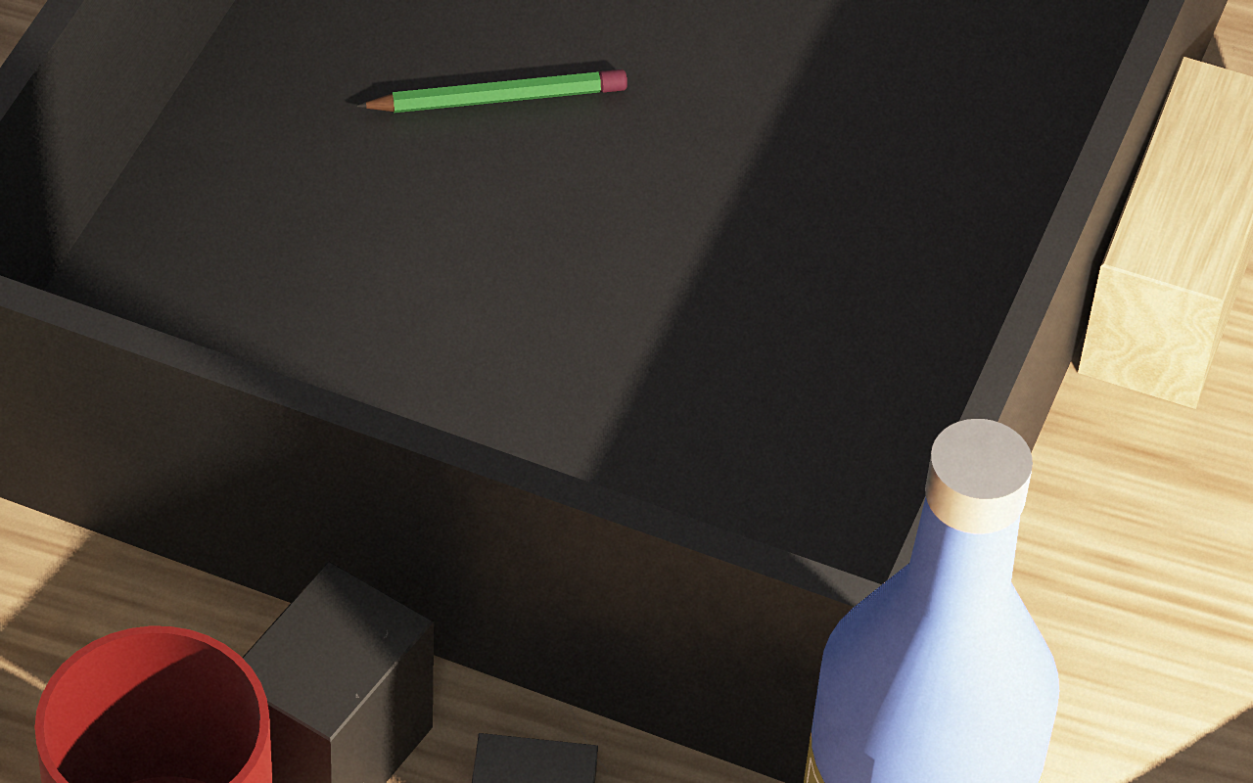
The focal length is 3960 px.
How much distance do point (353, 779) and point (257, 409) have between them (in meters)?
0.136

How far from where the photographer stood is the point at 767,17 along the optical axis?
5.538ft

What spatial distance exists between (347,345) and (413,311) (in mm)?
32

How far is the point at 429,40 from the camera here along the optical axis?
1671mm

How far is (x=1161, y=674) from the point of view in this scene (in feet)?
4.883

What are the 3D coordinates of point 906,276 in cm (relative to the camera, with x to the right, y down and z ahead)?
(11.3, -4.7, 160.1)

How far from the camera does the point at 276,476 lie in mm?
1431

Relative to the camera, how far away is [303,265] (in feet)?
5.217

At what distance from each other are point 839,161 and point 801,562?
1.034 ft

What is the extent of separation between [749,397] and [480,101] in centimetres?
18.5

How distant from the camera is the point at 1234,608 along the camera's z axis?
1.509 metres

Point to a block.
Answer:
(1179, 242)

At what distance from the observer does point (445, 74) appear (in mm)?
1659

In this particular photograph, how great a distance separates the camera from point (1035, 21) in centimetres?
169.4

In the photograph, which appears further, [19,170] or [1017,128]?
[1017,128]

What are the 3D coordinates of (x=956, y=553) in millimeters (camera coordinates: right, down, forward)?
(98, 48, 1180)

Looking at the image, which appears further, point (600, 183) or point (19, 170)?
point (600, 183)

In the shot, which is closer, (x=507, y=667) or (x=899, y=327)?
(x=507, y=667)

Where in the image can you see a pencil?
(500, 91)
